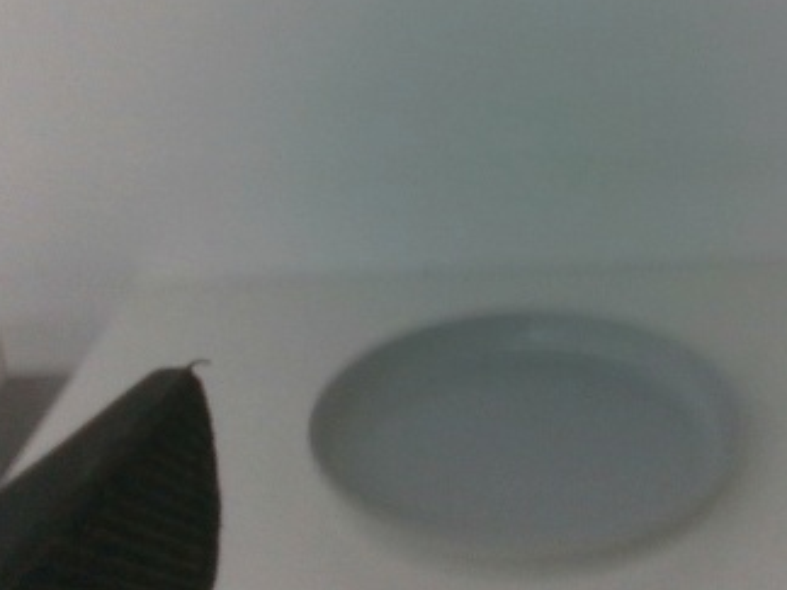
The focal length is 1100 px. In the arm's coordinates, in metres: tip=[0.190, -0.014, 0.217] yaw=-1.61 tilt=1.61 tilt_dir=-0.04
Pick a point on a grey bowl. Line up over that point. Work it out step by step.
Grey bowl: at (528, 440)
Going straight down, the gripper lands: below the picture
Gap right in the picture ≈ 0.000 m
Gap up in the picture ≈ 0.307 m
Picture right, in the arm's axes = (cos(yaw), sin(yaw)) = (cos(-1.61), sin(-1.61)) = (-0.039, -0.999)
Picture up, in the arm's axes = (-sin(yaw), cos(yaw)) = (0.999, -0.039)
Move = gap right × picture right + gap up × picture up = 0.000 × (-0.039, -0.999) + 0.307 × (0.999, -0.039) = (0.307, -0.012) m
Goal = tip + move = (0.190, -0.014) + (0.307, -0.012) = (0.497, -0.026) m
Distance to move = √(0.307² + (-0.012)²) = 0.307 m
Already lined up (within 0.02 m)? 0.307 ≥ 0.02, so no
